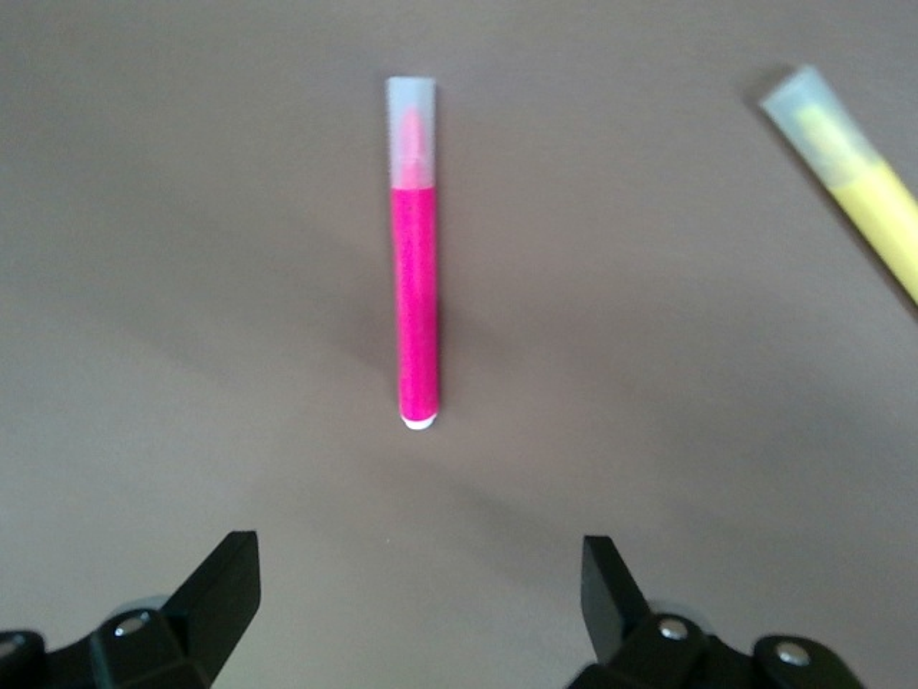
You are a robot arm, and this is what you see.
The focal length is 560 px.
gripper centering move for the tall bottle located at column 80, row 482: Not in view
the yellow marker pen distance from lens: 168 mm
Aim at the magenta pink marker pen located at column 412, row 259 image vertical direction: Up
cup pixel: No cup in this image
